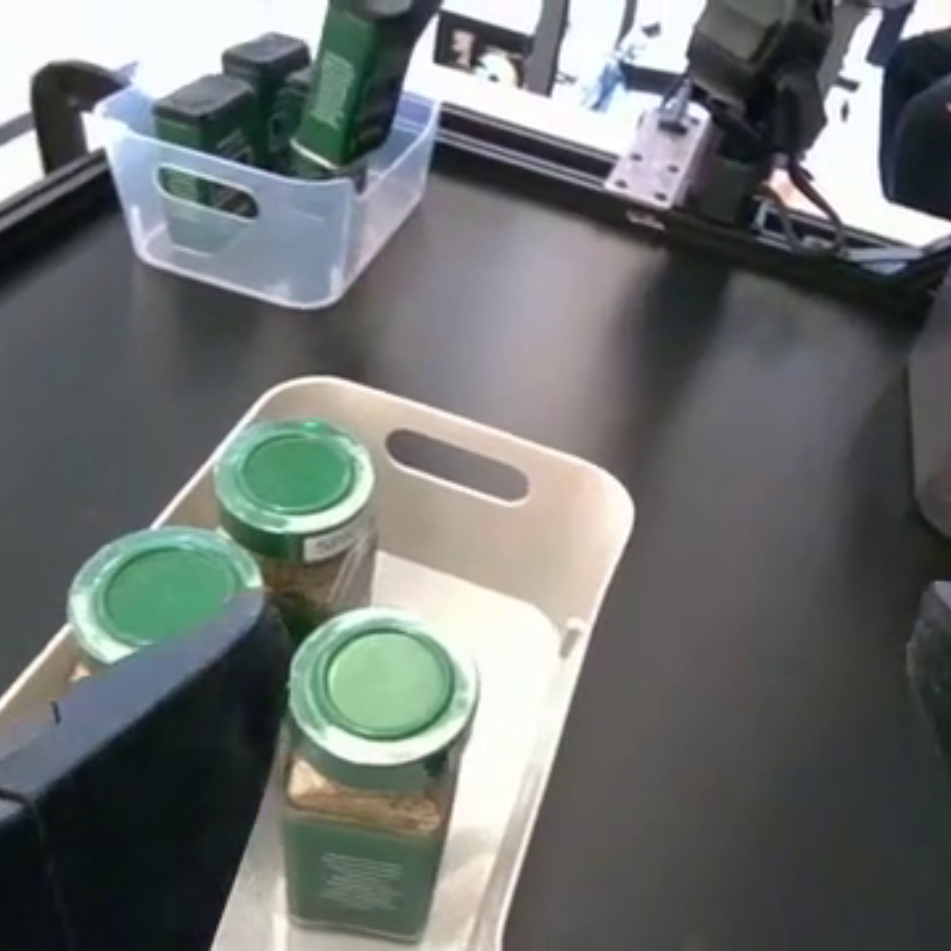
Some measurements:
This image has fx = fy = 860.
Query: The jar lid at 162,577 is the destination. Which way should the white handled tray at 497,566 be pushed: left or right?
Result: left
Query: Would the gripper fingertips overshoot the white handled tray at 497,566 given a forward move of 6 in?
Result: no
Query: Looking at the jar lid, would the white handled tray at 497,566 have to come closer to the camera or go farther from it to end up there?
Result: closer
